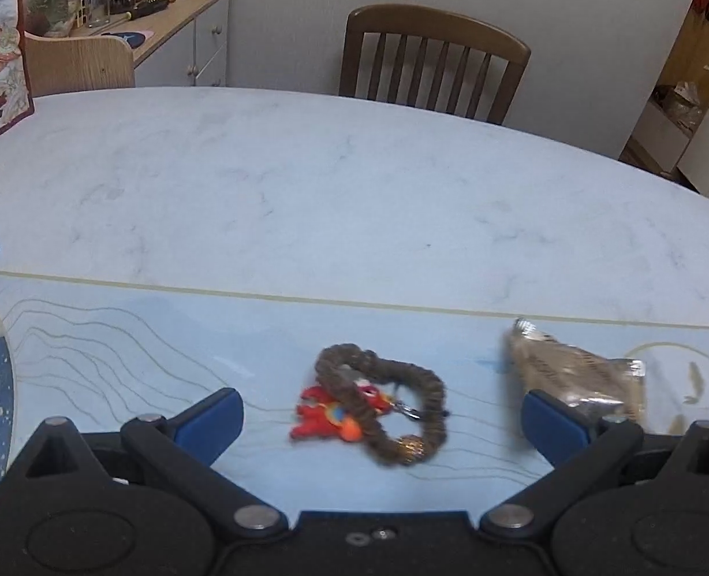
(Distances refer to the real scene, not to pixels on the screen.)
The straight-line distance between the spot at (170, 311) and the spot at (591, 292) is 32 cm.
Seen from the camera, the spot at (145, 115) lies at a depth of 41 cm.
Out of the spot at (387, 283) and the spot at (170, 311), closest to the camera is the spot at (170, 311).
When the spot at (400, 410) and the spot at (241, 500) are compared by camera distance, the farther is the spot at (400, 410).
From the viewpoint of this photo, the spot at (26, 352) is 22 cm away.
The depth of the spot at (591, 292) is 32 cm.
